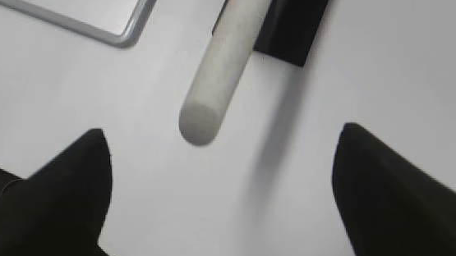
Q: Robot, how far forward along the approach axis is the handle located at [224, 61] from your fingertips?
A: 5.2 centimeters
